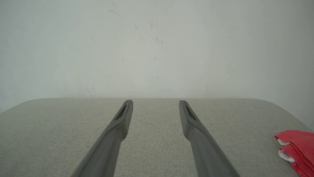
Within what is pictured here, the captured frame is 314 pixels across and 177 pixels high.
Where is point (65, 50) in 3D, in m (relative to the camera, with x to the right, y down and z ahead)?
(-0.436, -0.184, 0.571)

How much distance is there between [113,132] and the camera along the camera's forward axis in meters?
0.078

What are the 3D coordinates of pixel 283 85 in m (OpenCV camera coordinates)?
(0.562, -0.014, 0.507)

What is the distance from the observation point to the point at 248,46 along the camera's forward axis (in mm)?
456

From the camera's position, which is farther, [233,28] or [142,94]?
[142,94]

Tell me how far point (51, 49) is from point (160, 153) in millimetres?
703

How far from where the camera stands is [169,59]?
1.721ft

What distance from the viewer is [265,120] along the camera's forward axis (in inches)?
12.55

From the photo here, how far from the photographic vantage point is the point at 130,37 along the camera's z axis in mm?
505

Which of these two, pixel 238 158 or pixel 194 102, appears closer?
pixel 238 158

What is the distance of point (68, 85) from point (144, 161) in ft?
2.160

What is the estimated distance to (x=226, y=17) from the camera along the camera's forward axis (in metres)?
0.425

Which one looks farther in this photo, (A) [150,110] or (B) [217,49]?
(B) [217,49]

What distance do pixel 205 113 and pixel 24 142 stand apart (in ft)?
1.567

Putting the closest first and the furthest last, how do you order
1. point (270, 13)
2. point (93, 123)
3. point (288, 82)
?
point (93, 123) → point (270, 13) → point (288, 82)

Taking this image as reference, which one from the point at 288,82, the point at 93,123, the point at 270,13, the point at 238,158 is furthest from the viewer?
the point at 288,82

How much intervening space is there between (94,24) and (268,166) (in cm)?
68.1

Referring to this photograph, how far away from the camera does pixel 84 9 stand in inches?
18.84

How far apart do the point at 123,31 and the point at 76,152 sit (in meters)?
0.445

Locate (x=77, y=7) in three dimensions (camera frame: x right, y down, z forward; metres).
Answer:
(-0.321, -0.330, 0.479)

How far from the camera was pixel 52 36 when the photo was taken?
547 millimetres

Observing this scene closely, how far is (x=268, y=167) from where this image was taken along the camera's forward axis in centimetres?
20.1

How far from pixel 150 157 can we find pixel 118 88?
0.457m
